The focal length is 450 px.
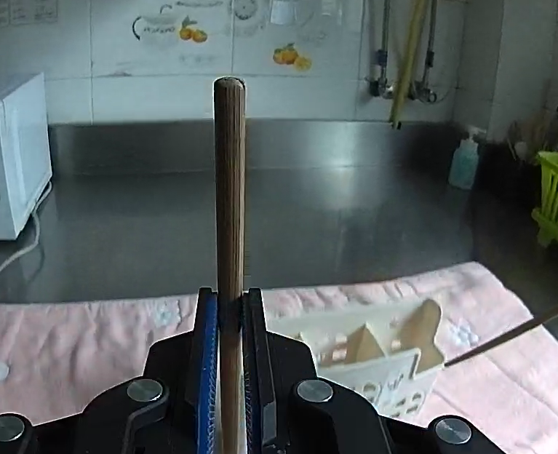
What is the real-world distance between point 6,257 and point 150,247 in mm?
252

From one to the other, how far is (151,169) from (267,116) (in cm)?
31.5

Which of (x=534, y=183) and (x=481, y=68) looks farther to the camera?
(x=481, y=68)

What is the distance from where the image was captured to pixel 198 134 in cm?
104.7

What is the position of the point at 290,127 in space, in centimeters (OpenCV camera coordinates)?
(3.1, -24.7, 110.4)

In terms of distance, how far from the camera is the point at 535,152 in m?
1.03

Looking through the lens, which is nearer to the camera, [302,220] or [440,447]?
[440,447]

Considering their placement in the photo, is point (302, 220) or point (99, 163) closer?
point (302, 220)

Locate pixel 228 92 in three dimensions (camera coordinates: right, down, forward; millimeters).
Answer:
(-11, -30, 97)

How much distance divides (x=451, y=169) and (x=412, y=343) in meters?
0.83

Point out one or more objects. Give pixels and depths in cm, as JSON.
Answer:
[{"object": "pink towel", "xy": [519, 409], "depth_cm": 44.6}]

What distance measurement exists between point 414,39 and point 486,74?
22.2 cm

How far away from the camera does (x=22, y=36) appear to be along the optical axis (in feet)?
2.72

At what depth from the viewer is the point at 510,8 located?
37.58 inches

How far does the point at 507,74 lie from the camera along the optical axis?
3.414 ft

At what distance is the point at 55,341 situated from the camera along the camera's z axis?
0.49m

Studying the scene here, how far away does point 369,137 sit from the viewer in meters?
1.18

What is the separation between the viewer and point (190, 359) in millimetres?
94
